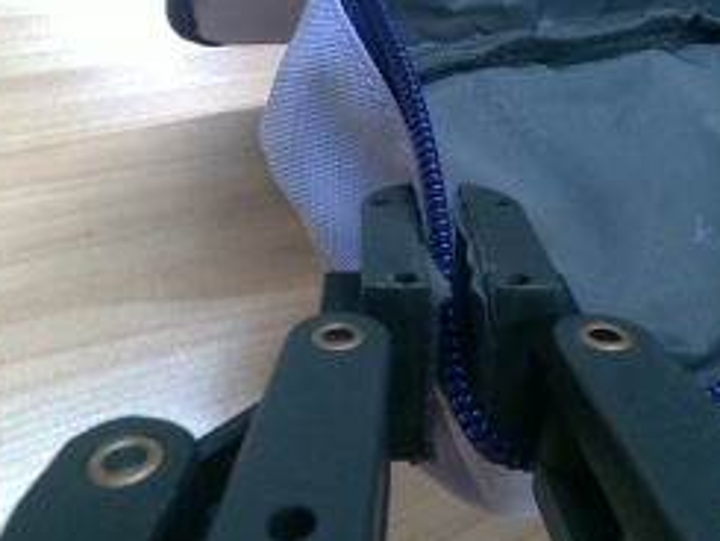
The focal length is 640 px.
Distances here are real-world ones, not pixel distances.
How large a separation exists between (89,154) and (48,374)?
8.1 centimetres

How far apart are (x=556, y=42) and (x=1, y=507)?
0.19 meters

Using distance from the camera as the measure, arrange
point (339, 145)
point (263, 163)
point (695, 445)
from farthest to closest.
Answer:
point (263, 163) → point (339, 145) → point (695, 445)

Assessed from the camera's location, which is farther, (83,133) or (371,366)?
(83,133)

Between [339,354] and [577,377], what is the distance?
0.084 feet

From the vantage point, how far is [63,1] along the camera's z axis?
0.26m

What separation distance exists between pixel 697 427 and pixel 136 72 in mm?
241

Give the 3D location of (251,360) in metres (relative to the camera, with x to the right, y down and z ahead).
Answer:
(-0.033, 0.027, 0.197)

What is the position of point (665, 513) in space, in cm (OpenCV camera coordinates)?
(2.5, 2.0, 5.1)

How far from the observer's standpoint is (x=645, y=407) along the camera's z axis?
0.06m

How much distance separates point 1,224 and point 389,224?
6.22 inches

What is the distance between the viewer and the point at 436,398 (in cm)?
8.8

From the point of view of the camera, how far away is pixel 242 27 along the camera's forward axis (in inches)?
7.43

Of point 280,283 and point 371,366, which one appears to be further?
point 280,283

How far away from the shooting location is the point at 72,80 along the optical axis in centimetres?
23.9

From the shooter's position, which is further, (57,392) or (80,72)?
(80,72)

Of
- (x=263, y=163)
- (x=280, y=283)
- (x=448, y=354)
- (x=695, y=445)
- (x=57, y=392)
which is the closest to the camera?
(x=695, y=445)

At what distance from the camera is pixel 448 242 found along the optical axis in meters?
0.10

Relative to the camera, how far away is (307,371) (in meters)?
0.07

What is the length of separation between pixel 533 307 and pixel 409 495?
0.12 m

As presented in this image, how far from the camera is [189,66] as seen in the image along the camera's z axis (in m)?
0.26

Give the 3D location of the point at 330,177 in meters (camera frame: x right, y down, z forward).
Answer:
(-0.006, -0.018, 0.125)

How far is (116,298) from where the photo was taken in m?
0.20
